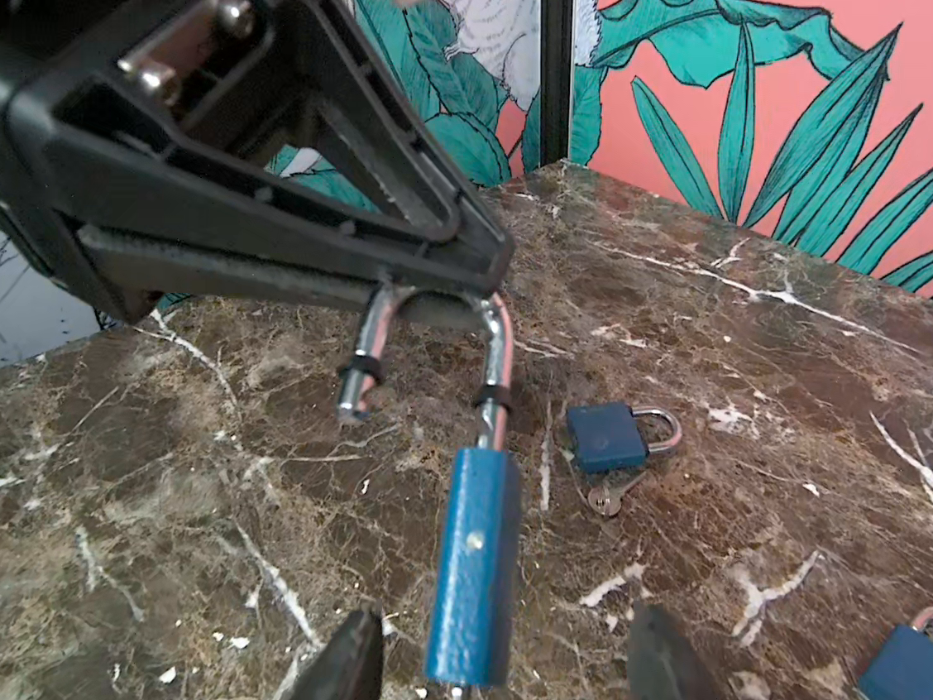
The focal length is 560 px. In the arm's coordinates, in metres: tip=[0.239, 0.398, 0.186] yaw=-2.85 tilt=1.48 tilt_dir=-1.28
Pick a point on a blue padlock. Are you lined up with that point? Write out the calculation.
Blue padlock: pixel (476, 569)
Spot straight below the gripper: (495, 636)
Offset right in the image ≈ -0.003 m
Offset up in the image ≈ 0.004 m
Image right, in the arm's axes = (cos(yaw), sin(yaw)) = (cos(-2.85), sin(-2.85)) = (-0.958, -0.287)
Image up, in the arm's axes = (-sin(yaw), cos(yaw)) = (0.287, -0.958)
Move = offset right · image right + offset up · image up = -0.003 · (-0.958, -0.287) + 0.004 · (0.287, -0.958) = (0.004, -0.003) m
Target = tip + move = (0.239, 0.398) + (0.004, -0.003) = (0.243, 0.395) m
Distance to move = √(0.004² + (-0.003)²) = 0.005 m
Lined up (within 0.02 m)? 0.005 < 0.02, so yes
